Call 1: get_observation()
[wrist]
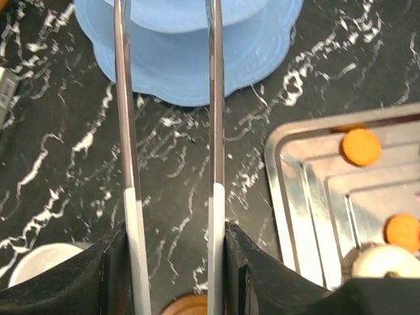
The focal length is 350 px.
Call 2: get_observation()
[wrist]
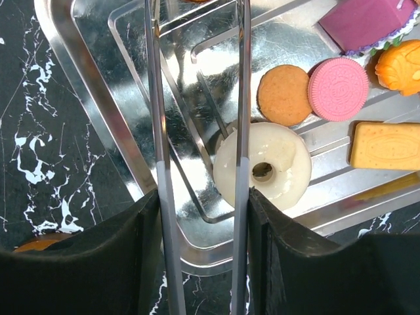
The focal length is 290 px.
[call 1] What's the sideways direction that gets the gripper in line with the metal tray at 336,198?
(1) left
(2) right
(2)
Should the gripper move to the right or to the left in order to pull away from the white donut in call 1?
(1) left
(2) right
(1)
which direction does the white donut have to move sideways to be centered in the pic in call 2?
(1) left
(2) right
(1)
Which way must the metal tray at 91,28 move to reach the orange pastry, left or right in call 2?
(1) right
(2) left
(1)
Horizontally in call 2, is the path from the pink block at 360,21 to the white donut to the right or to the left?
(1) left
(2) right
(1)
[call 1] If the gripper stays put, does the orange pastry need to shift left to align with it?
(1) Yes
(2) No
(1)
